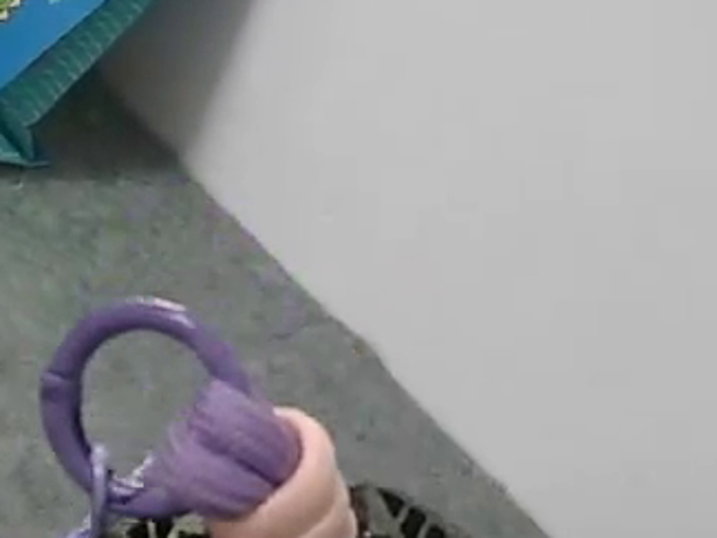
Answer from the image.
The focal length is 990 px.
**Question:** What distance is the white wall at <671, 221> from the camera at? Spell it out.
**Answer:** forty-five centimetres

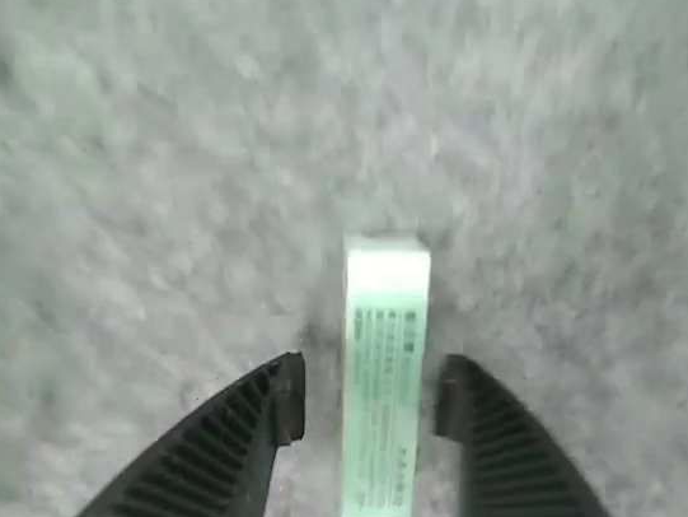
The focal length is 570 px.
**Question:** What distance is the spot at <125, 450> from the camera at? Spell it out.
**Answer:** thirteen centimetres

